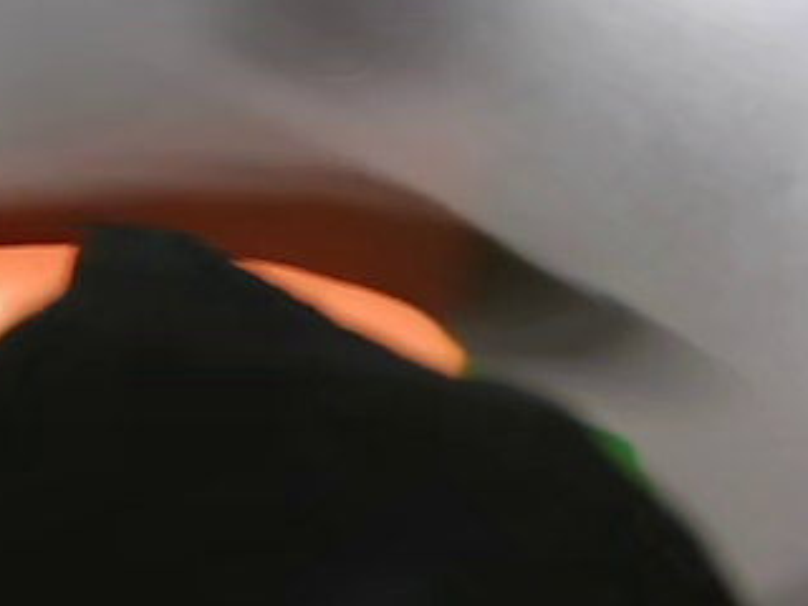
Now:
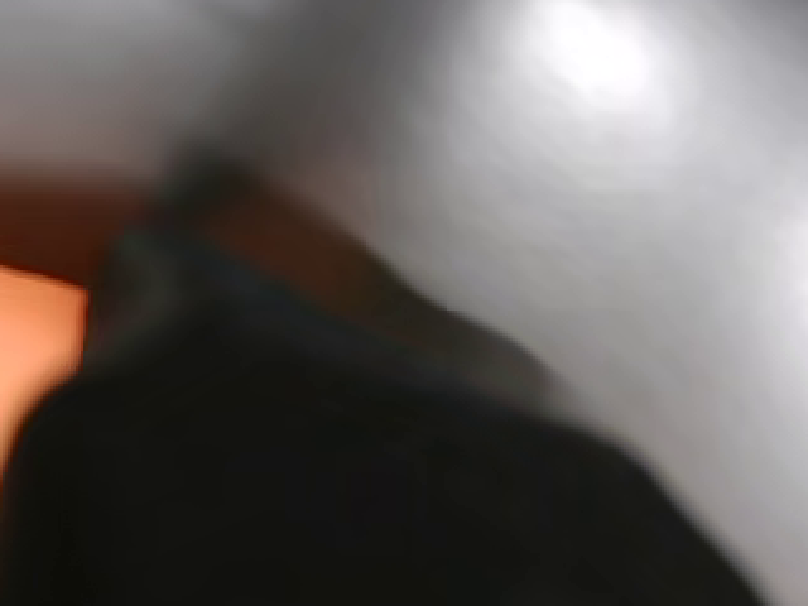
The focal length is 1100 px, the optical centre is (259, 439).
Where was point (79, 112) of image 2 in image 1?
[167, 114]
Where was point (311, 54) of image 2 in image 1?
[347, 68]
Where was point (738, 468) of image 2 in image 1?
[735, 373]
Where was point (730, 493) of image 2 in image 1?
[731, 393]
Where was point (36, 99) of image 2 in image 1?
[131, 106]
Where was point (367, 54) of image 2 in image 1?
[392, 67]
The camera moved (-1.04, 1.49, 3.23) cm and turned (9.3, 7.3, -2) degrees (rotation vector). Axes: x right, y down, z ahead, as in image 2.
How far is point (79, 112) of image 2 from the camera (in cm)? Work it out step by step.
Match in image 1: (167, 114)
Lens distortion: too large to triangulate
Depth by eye ≈ 11.7 cm
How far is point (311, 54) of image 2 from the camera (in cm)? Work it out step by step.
Match in image 1: (347, 68)
Lens distortion: too large to triangulate
Depth by eye ≈ 10.8 cm
